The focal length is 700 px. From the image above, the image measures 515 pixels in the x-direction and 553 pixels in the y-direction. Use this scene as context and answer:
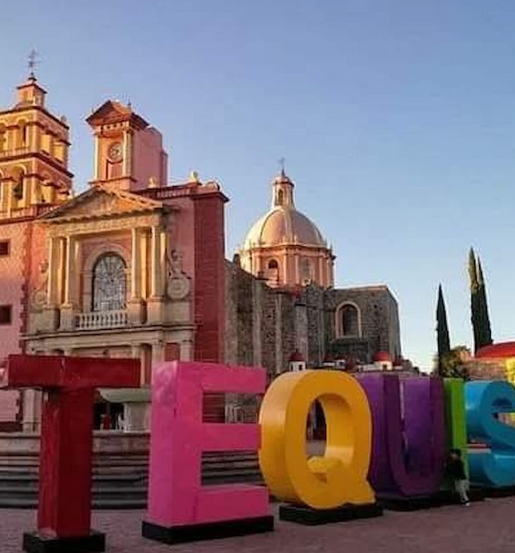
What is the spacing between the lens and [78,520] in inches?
278

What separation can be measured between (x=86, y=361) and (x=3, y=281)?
24830 millimetres

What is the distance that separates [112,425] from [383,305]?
20600 millimetres

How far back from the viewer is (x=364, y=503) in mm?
9542

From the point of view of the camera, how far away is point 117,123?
3150 centimetres

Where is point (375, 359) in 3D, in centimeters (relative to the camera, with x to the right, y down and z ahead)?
(668, 468, 3935)

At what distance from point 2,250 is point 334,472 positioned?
25185 mm

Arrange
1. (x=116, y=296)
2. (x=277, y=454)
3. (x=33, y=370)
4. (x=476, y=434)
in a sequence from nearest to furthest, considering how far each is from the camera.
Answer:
(x=33, y=370) → (x=277, y=454) → (x=476, y=434) → (x=116, y=296)

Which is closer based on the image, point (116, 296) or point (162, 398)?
point (162, 398)

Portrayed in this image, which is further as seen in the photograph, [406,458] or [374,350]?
[374,350]

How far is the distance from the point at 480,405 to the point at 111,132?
23.7 metres

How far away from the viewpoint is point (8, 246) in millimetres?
30803

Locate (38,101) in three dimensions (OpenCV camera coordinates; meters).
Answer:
(-10.24, -8.17, 32.56)

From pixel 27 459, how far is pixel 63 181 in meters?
23.2

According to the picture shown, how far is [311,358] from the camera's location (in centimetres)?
3994

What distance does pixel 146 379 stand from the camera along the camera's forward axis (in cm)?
2667

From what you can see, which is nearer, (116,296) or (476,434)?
(476,434)

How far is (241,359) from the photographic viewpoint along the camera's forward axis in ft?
106

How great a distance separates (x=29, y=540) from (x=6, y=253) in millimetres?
25647

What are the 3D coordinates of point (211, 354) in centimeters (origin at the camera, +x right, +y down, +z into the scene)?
(-174, 296, 2646)

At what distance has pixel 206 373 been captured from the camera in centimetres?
839

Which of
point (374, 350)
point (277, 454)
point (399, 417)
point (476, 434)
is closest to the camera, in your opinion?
point (277, 454)

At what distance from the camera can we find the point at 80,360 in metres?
7.44
